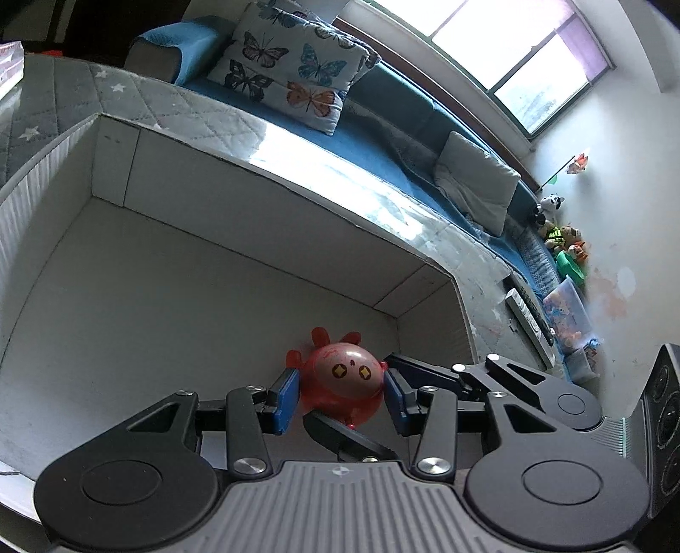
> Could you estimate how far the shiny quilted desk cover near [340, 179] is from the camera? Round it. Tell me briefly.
About 37 cm from the camera.
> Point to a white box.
[238, 212]
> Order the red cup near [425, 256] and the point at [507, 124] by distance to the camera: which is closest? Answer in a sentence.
I can't tell, because I don't see any red cup.
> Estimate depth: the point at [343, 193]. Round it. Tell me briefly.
Roughly 35 cm from the viewpoint.
